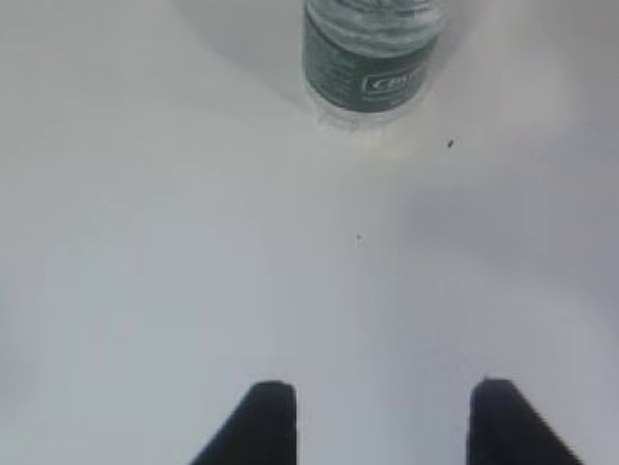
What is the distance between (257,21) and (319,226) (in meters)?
0.112

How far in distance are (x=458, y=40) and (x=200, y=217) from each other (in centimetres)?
15.9

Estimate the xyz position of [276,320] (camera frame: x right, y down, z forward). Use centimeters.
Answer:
(-1.5, 4.0, 39.0)

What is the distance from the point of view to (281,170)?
1.346 ft

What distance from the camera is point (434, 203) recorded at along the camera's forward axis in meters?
0.406

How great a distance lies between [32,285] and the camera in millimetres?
393

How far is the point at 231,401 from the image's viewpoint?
0.379 m

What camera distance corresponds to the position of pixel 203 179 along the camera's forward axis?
16.08 inches

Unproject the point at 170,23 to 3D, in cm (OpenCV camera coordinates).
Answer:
(-6.9, -10.4, 43.1)

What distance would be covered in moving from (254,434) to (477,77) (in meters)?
0.352

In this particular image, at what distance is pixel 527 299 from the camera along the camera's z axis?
0.393 meters

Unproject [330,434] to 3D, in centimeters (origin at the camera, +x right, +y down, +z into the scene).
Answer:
(0.9, 8.8, 37.5)

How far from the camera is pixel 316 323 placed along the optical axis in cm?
38.9

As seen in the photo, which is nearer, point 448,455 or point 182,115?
point 448,455

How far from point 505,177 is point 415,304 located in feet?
0.257

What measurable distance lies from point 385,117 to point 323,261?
7.4cm

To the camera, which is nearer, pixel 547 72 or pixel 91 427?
pixel 91 427

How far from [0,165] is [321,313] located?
0.164 meters

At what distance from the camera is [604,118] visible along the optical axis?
42.0 cm

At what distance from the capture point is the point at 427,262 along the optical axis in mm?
398
